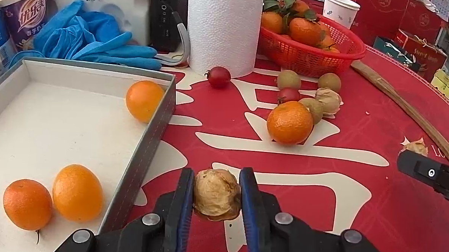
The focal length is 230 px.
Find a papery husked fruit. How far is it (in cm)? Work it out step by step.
Position in the image: (216, 195)
Opposite edges: (217, 168), (217, 221)
Apparent span = 221 − 168 = 53 px
Real span ≈ 2.5 cm
Distance from the camera = focal length × real span / apparent span = 230 × 2.5 / 53 = 10.8 cm
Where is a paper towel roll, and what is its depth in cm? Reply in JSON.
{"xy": [223, 25], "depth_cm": 20.9}
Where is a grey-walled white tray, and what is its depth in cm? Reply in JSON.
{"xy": [149, 138], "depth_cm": 14.8}
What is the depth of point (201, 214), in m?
0.103
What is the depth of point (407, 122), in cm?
22.8
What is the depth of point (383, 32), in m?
1.119
